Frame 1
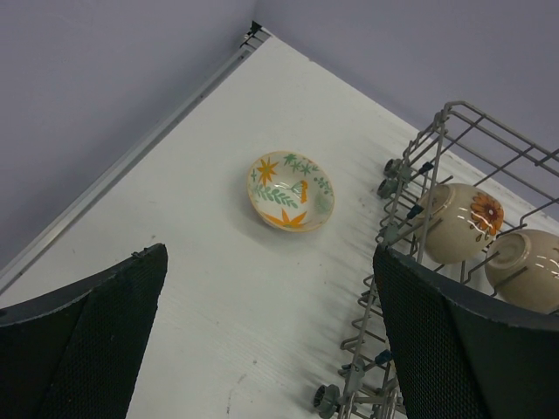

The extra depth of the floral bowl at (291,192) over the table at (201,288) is 0.09 m.
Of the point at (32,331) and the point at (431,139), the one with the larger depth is the point at (431,139).
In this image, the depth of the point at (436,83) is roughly 0.60 m.
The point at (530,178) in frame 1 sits 0.64 m from the camera.
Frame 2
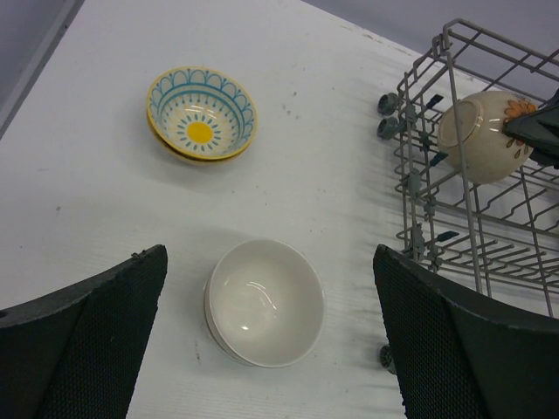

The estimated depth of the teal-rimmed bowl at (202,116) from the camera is 0.42 m.
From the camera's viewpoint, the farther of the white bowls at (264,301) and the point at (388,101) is the point at (388,101).
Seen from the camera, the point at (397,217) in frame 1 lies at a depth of 0.51 m.
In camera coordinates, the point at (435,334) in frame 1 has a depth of 0.09 m.
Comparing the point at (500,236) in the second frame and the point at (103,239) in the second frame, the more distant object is the point at (500,236) in the second frame.
